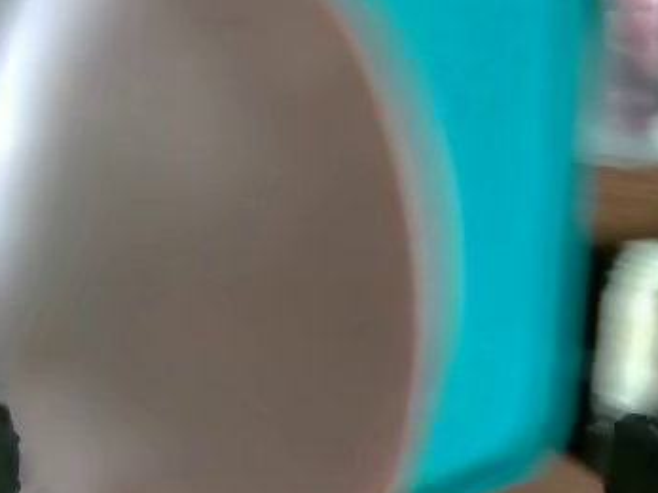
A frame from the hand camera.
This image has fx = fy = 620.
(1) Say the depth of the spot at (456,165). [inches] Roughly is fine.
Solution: approx. 15 inches
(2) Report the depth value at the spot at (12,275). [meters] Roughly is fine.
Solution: approx. 0.22 meters
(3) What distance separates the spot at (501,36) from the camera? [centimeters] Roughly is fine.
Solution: approx. 38 centimeters
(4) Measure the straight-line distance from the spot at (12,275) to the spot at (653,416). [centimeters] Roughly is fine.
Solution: approx. 54 centimeters
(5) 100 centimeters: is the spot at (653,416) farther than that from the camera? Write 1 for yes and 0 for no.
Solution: 0
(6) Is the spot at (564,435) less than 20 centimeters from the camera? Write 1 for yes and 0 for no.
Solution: 0
